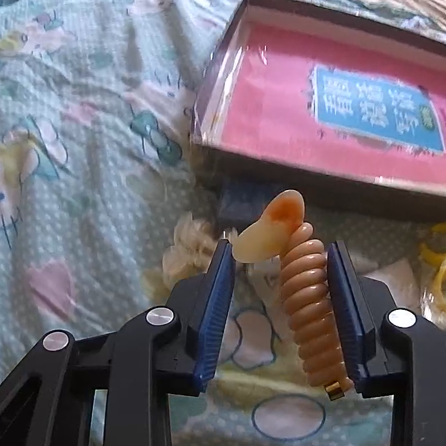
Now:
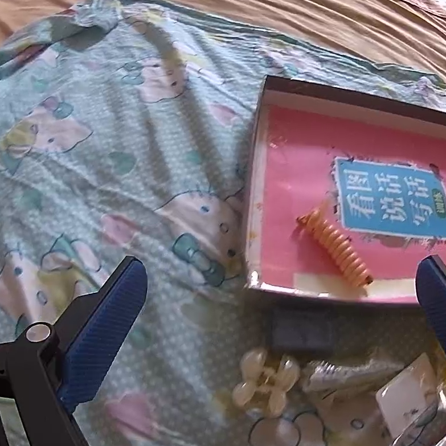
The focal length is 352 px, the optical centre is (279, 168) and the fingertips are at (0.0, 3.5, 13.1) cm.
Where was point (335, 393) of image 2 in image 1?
[286, 284]
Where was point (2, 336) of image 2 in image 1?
out of view
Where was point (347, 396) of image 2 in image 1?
[302, 288]
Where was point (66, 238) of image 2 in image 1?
[32, 117]
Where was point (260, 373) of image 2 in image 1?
[195, 240]
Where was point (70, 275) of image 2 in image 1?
[26, 146]
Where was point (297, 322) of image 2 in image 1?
[248, 195]
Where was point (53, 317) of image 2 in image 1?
[0, 185]
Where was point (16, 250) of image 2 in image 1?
out of view
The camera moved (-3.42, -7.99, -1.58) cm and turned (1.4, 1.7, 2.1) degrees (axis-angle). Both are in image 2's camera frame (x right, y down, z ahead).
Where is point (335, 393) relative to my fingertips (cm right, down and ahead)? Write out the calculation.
In image 1: (286, 284)
Lens distortion: too large to triangulate
Depth ~ 18.5 cm
Right of the camera ~ 3.5 cm
Down from the camera ~ 14.1 cm
Offset = (right, down, depth) - fingertips = (3.5, 14.1, 18.5) - (0.0, 3.5, 13.1) = (3.5, 10.6, 5.4) cm
If I closed now, would that point be between the fingertips? no
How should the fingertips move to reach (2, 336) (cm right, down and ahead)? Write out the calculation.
In image 1: out of view, so can't triangulate
Depth ~ 16.5 cm
Right of the camera ~ -19.2 cm
Down from the camera ~ 11.7 cm
Offset = (right, down, depth) - fingertips = (-19.2, 11.7, 16.5) - (0.0, 3.5, 13.1) = (-19.2, 8.2, 3.4) cm
If I closed now, would that point be between the fingertips? no
